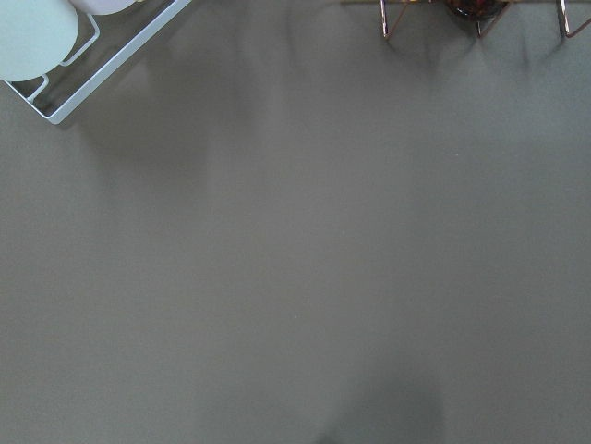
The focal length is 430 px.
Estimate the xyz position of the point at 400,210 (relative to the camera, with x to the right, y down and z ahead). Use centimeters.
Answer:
(9.1, -1.2, 37.7)

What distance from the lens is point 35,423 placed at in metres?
0.338

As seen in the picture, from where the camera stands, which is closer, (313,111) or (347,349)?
(347,349)

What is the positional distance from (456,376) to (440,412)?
0.106ft

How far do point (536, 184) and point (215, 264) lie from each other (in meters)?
0.294

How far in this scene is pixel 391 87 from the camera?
0.392 meters

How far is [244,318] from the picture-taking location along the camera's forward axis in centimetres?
35.8

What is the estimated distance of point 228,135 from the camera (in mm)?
377

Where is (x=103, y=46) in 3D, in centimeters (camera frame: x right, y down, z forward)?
(-17.0, -15.7, 38.0)

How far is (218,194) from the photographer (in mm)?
370

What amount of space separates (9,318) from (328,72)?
0.341m

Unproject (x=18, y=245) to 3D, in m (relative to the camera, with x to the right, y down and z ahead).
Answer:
(-0.230, 0.017, 0.355)

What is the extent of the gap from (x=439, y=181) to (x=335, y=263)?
0.118 m

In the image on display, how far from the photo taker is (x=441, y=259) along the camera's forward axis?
373 millimetres

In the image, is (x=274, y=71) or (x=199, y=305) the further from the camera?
(x=274, y=71)

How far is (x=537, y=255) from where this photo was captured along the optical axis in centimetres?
37.8

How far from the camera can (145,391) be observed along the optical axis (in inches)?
13.63

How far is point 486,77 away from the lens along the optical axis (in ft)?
1.306

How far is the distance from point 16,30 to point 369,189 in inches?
10.90

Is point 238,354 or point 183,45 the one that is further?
point 183,45

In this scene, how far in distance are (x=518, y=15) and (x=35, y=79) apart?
0.446 meters
